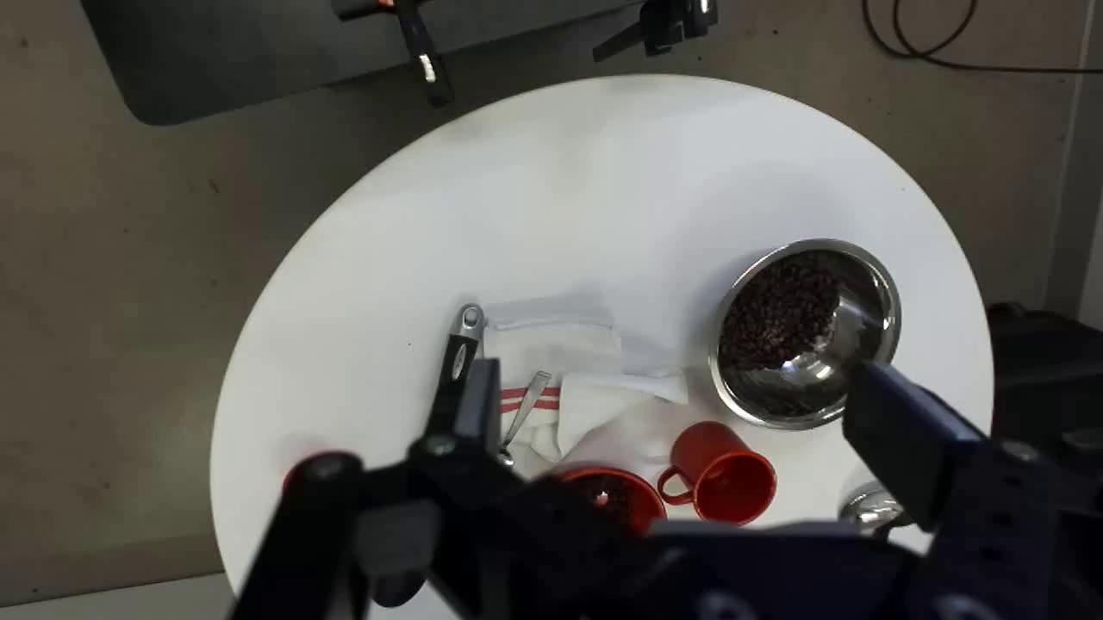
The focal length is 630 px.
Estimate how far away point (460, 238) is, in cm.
61.6
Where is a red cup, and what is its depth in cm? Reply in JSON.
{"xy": [729, 476], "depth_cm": 67.3}
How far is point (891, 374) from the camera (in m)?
0.147
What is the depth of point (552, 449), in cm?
65.1
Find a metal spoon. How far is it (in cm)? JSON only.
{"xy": [541, 377], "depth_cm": 63.8}
